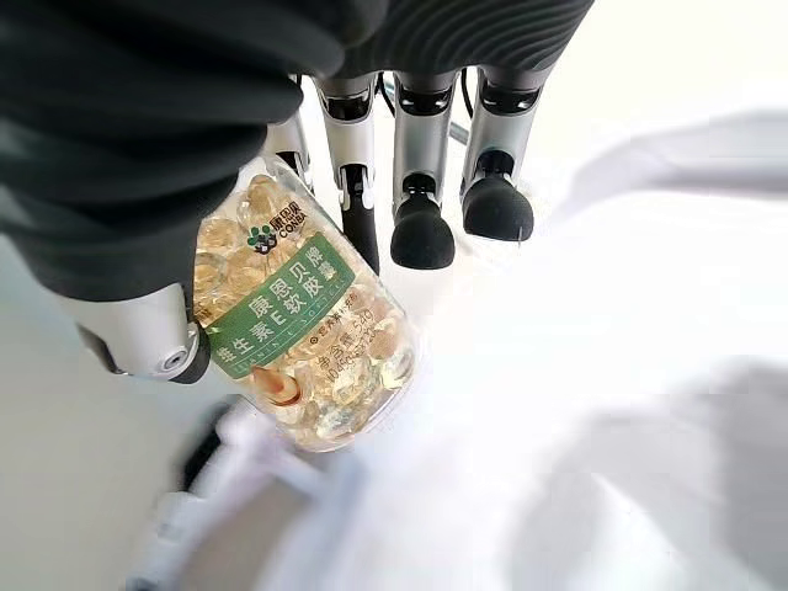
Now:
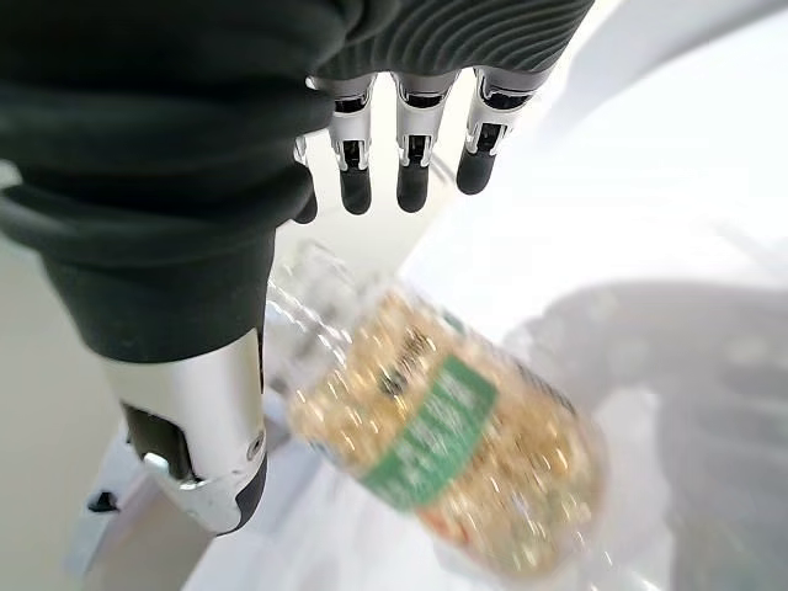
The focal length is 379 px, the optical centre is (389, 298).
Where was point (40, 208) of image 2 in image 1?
on the gripper
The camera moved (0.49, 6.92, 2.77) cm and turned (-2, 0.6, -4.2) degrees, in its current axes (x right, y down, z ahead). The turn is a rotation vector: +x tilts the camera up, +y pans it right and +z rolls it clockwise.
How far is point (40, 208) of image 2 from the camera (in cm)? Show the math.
In image 1: it moves with the camera, so can't triangulate
Depth by eye ≈ 4.2 cm
